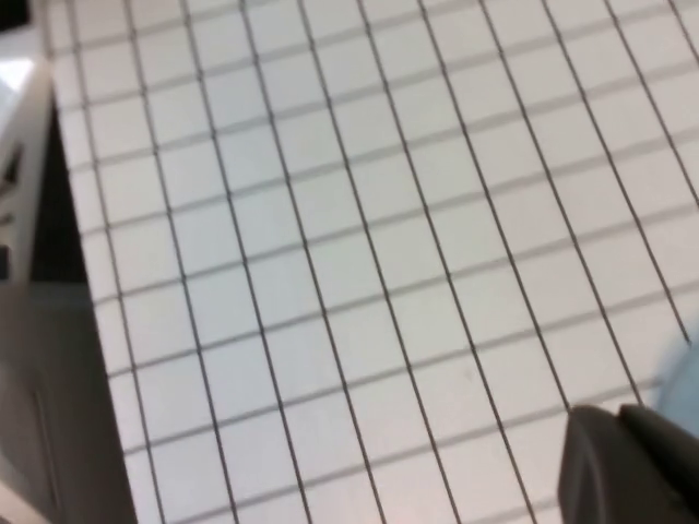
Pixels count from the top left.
Where along the depth axis is the point at (56, 83), counting from the camera (centimetres)?
Answer: 47.0 cm
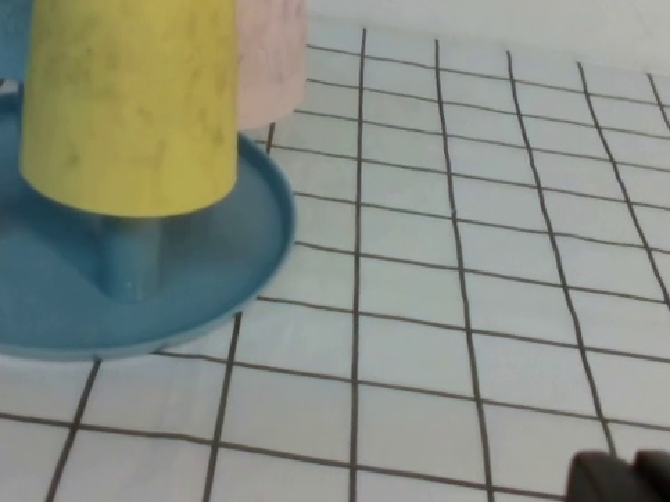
Where along the depth axis is the point at (70, 347), counting from the camera (centimetres)?
Answer: 30.7 cm
